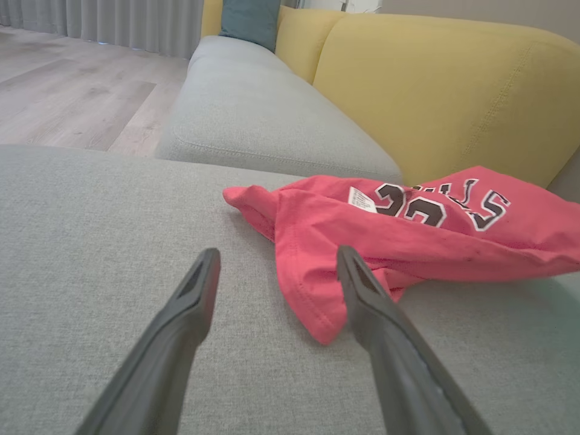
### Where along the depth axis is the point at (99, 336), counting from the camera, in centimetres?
About 16.8 cm.

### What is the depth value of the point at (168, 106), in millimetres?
About 1741 mm.

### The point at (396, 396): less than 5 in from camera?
Yes.

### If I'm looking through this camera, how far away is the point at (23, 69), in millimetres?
About 1695 mm.

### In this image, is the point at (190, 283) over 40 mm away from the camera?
Yes.

